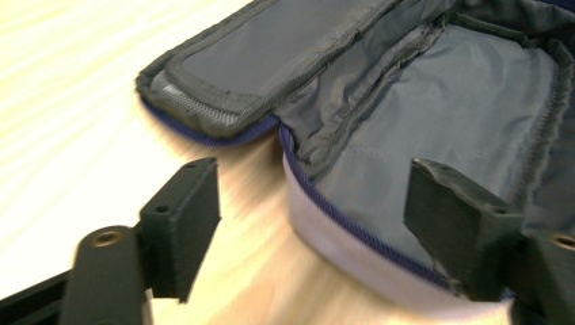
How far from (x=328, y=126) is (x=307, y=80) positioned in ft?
0.099

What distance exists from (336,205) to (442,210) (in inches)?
2.83

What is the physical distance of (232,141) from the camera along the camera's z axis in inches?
5.62

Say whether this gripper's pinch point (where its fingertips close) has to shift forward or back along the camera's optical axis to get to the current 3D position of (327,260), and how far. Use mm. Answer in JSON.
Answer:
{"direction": "forward", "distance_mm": 29}

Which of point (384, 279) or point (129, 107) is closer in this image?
point (384, 279)

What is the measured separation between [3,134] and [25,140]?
13 millimetres

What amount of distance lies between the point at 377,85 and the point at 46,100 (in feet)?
0.692

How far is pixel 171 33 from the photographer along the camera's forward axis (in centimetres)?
21.9

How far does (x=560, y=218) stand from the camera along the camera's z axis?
0.157 meters

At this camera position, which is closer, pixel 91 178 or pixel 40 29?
pixel 91 178

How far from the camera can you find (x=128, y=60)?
202 mm

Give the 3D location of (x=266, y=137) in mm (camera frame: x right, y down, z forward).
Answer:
(-13, -15, 177)

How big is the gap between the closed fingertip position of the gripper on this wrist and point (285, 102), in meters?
0.052

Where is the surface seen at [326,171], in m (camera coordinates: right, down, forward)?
(0.021, 0.005, 0.161)

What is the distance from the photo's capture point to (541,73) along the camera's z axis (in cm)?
22.5

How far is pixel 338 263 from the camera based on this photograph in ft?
0.444

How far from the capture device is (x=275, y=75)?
15.3 cm

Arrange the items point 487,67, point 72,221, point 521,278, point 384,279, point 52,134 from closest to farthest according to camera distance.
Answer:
point 521,278 < point 384,279 < point 72,221 < point 52,134 < point 487,67

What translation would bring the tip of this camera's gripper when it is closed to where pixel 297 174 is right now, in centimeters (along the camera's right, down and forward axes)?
(-0.5, -0.3, 0.9)

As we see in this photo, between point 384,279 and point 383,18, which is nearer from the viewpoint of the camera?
point 384,279

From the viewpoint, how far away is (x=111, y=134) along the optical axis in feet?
0.559

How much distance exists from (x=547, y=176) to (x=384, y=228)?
11.3cm

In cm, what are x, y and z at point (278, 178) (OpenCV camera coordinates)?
(-0.5, 0.8, 16.4)

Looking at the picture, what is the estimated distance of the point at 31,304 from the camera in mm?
57

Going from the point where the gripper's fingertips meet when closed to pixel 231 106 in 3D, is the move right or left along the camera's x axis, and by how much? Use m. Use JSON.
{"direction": "left", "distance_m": 0.037}

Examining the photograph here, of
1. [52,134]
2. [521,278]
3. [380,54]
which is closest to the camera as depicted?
[521,278]

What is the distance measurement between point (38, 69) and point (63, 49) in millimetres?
22
